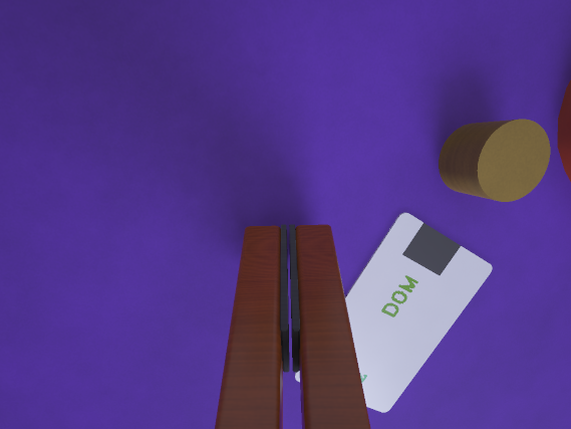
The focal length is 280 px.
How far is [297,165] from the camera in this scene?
0.10m

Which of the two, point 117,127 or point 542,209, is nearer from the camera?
point 117,127

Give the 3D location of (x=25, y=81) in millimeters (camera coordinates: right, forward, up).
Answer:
(-76, 83, 38)

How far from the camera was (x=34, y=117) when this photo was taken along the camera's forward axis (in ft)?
0.28

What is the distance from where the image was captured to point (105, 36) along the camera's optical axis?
0.273ft

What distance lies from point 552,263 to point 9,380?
0.753 feet

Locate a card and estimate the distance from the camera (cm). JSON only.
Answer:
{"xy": [407, 304], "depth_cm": 12.2}

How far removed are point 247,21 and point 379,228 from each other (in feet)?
0.28

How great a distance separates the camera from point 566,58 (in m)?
0.11

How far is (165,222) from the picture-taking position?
9.9 cm

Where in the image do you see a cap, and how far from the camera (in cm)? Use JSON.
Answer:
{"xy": [495, 159], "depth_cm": 9.0}

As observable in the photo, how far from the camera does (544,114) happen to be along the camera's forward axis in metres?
0.11

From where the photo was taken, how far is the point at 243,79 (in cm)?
9.1

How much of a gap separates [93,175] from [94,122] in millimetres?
17

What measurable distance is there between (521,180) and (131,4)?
5.23 inches

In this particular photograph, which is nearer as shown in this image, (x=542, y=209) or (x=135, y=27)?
(x=135, y=27)

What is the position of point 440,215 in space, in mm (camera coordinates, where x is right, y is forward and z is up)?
(63, 114, -1)

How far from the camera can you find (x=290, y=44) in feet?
0.30
